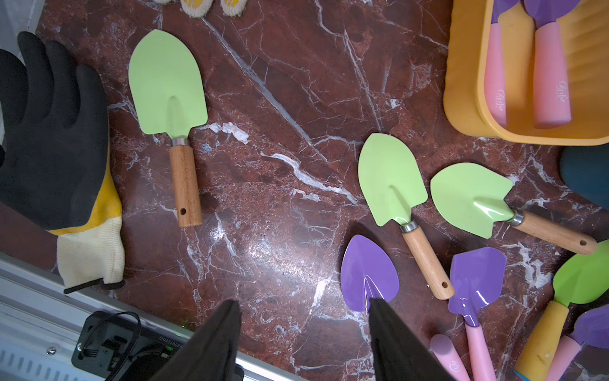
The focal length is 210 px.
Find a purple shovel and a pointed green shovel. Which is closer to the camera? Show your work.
Purple shovel: at (369, 274), depth: about 26.0 cm
Pointed green shovel: at (166, 83), depth: about 22.7 cm
Compare the depths: 22.7 < 26.0
Closer to the camera: pointed green shovel
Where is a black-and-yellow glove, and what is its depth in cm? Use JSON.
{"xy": [55, 180], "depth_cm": 21.2}
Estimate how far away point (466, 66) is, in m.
0.20
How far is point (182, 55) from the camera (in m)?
0.22
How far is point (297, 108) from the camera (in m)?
0.24
